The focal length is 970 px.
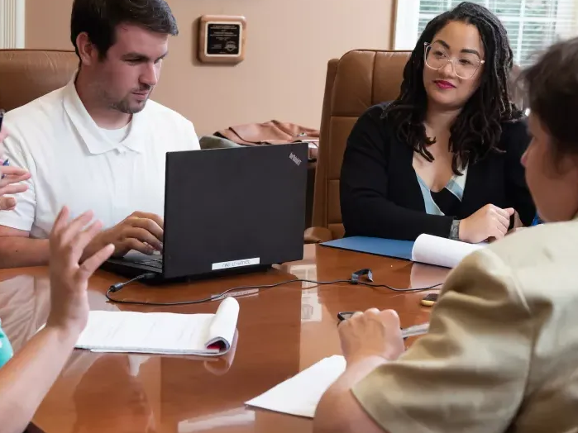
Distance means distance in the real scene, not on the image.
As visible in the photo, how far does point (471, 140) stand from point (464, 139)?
19 mm

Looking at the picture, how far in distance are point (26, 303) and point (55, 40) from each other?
7.34 feet

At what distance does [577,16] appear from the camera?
4.90m

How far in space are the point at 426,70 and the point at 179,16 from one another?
1.65 m

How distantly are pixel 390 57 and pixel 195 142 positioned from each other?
0.74m

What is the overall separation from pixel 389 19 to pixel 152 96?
1.22 m

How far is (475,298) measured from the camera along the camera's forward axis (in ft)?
3.25

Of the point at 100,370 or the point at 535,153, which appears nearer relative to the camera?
the point at 535,153

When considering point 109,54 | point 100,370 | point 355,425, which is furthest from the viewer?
point 109,54

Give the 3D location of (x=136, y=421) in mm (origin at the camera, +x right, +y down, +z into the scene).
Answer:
(-182, 246, 1143)

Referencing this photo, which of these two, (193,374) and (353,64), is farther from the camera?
(353,64)

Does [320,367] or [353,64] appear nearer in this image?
[320,367]

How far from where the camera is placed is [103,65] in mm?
2305

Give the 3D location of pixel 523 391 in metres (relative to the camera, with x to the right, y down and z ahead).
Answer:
(0.24, 0.18, 1.00)

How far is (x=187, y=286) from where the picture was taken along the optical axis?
5.95 ft

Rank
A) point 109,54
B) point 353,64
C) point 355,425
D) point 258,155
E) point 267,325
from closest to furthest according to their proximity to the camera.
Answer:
1. point 355,425
2. point 267,325
3. point 258,155
4. point 109,54
5. point 353,64

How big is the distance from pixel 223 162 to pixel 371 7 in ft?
9.11

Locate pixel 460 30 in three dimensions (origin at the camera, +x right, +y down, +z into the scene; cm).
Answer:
(43, -47, 249)

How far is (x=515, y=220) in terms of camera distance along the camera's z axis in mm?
2465

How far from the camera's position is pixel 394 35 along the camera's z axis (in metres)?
4.46

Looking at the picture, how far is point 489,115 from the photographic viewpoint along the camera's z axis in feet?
8.17

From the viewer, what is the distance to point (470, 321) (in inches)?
38.9

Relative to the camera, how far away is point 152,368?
1337 mm
